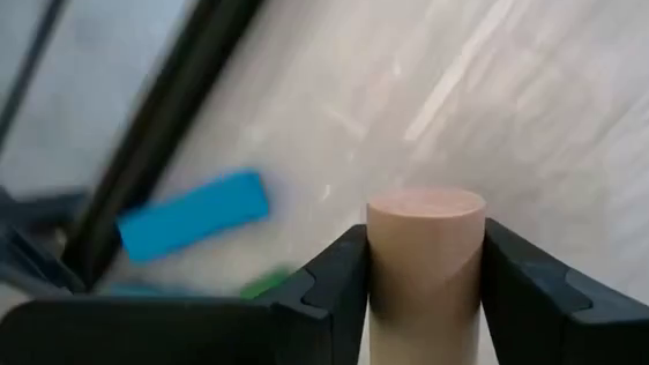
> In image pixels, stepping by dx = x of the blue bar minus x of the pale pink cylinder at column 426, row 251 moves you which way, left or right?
left
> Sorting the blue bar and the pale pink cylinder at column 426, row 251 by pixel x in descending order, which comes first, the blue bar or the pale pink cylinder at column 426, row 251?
the pale pink cylinder
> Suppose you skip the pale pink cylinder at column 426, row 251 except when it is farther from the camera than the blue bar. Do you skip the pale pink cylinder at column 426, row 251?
yes
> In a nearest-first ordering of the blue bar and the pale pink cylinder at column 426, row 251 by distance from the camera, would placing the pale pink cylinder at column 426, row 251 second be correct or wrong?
wrong
